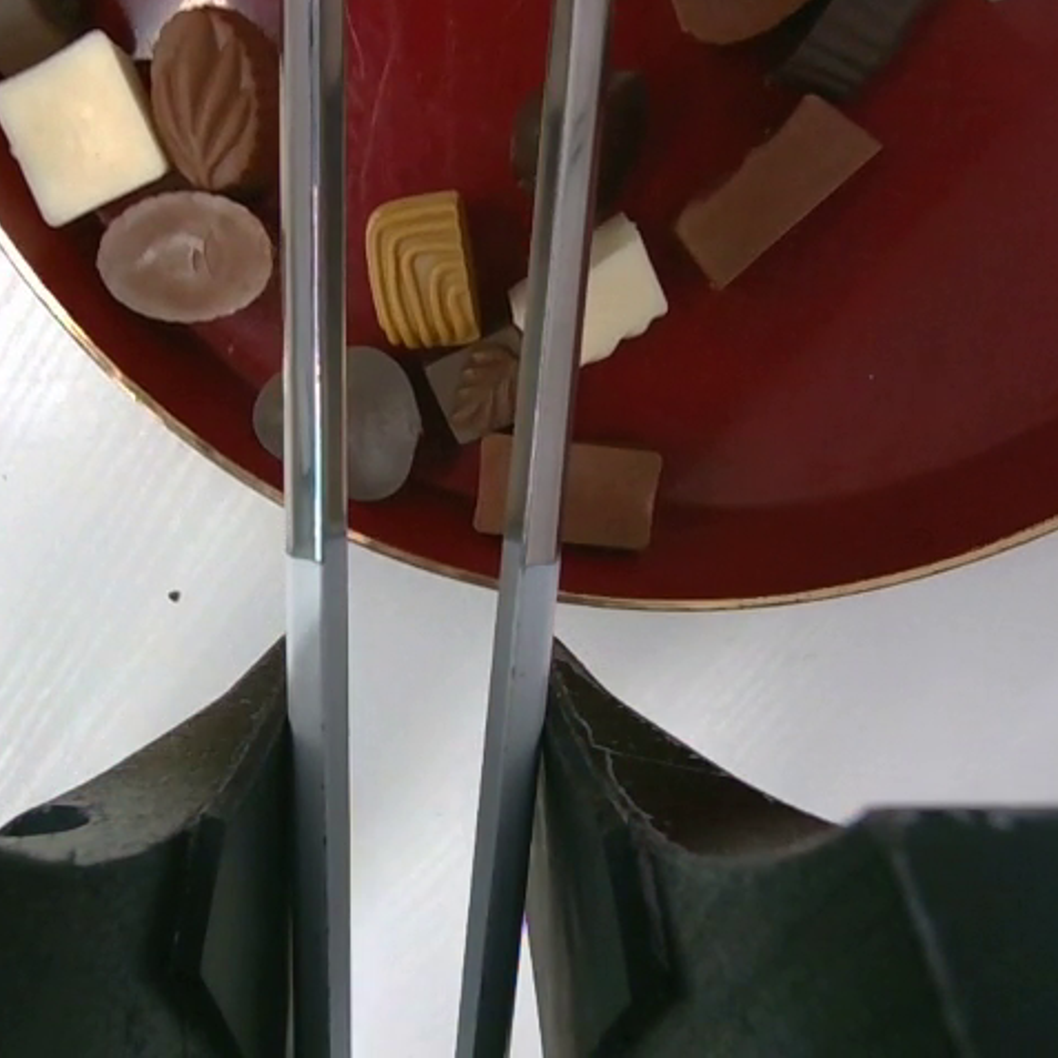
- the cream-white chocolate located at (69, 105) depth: 18 cm
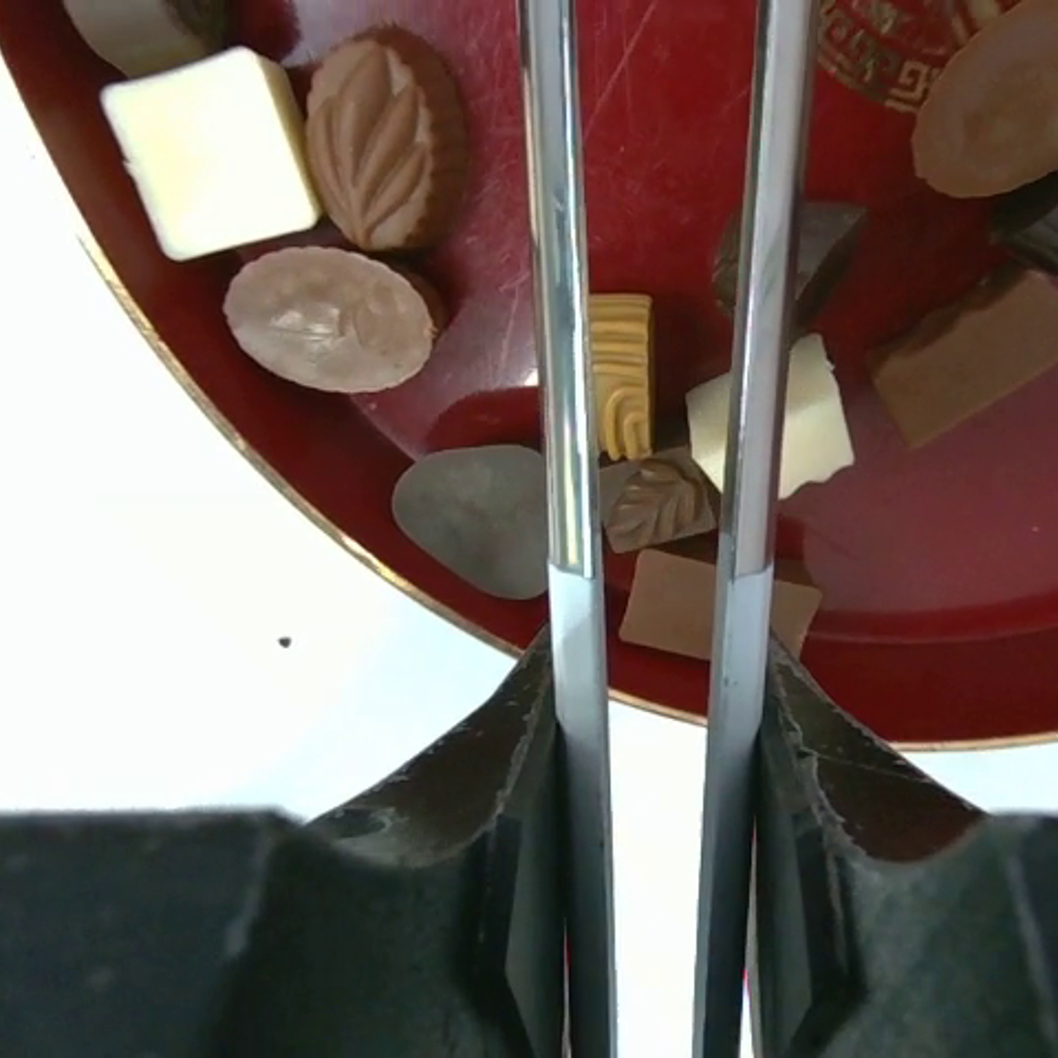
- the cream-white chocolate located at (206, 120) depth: 15 cm
